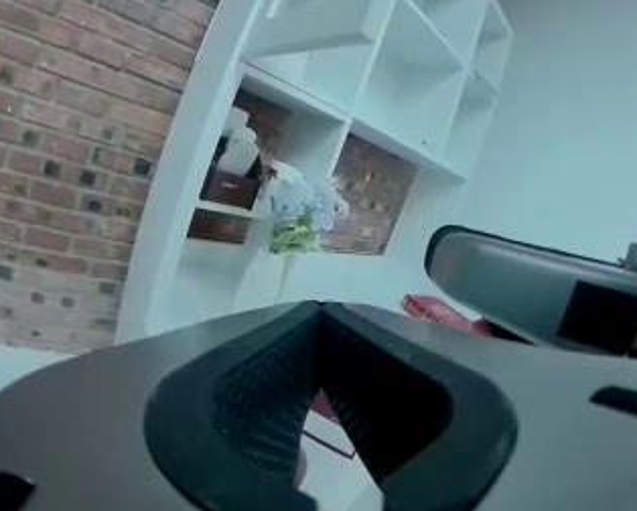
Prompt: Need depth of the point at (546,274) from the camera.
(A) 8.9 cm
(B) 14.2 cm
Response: A

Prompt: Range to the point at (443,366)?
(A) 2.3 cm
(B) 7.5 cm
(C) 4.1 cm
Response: B

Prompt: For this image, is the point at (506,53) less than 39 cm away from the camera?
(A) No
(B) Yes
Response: A

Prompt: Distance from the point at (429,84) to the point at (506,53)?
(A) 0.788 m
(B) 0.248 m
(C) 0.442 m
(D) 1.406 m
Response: C

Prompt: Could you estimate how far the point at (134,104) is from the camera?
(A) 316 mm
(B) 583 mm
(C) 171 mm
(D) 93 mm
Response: B

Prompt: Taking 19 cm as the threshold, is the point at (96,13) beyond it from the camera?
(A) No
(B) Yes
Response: B

